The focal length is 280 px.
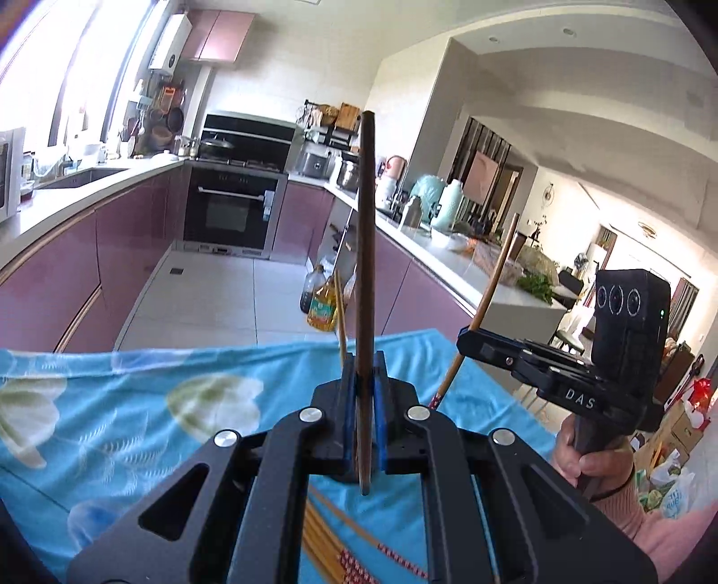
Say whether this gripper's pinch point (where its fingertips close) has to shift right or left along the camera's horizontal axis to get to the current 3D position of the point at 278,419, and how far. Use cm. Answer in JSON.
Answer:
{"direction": "left", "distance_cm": 10.0}

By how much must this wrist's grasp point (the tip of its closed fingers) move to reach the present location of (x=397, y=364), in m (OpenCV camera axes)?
(0.063, 0.096, 0.339)

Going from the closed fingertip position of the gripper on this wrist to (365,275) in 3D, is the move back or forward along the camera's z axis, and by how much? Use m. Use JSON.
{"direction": "back", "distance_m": 0.031}

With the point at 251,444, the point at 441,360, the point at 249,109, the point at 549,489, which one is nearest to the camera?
the point at 549,489

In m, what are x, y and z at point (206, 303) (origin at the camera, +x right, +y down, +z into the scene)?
(-0.976, 0.085, 1.548)

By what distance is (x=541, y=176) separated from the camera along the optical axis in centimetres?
373.2

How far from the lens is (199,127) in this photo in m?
1.909

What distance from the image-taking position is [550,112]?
5.337 ft

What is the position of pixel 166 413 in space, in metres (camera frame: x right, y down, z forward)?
(-0.224, 0.143, 0.235)

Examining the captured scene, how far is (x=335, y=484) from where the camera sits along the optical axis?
0.242m

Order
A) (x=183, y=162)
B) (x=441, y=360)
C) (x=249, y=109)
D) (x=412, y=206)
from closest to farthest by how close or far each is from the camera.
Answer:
(x=441, y=360) < (x=412, y=206) < (x=183, y=162) < (x=249, y=109)

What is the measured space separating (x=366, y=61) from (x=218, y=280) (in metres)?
2.505

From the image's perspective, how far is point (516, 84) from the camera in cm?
171.2

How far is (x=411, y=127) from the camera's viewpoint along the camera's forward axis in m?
1.619

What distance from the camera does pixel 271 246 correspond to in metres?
2.293

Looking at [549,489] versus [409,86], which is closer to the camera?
[549,489]

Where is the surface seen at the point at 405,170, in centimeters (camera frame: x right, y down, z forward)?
(28.5, -77.0, 166.3)

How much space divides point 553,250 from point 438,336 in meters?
4.620

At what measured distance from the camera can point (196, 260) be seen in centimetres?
194.1

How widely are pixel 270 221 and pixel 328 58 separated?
1740mm

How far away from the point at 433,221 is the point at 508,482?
5.161 ft

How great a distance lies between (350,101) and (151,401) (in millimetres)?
2882

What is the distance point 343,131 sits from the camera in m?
2.419

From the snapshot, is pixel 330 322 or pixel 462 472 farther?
pixel 330 322

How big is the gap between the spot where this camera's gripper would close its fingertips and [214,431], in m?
0.237

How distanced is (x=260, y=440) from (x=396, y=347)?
458 millimetres
